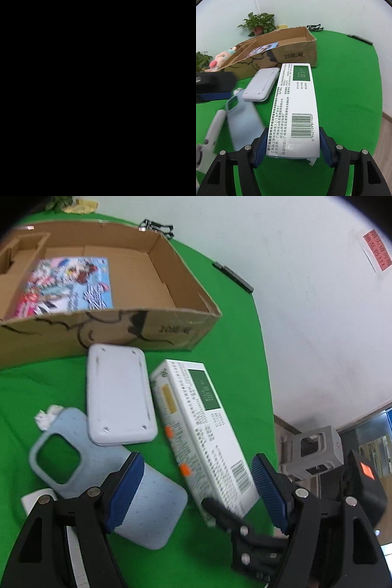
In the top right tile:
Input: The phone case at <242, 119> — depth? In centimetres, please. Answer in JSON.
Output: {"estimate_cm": 17.0}
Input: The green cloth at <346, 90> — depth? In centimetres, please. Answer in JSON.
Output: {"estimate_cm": 19.0}
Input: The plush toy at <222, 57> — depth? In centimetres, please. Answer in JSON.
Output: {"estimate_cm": 27.3}
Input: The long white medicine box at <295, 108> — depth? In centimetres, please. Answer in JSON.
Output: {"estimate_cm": 12.7}
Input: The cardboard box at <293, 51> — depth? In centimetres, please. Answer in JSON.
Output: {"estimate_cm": 21.3}
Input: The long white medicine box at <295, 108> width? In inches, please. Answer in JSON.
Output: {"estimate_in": 2.5}
